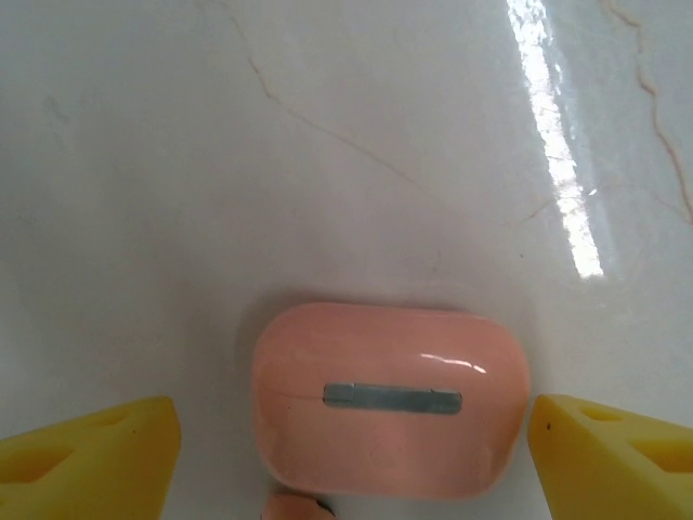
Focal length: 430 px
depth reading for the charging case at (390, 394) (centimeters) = 9
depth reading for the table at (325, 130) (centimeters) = 9
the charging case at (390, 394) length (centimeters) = 6
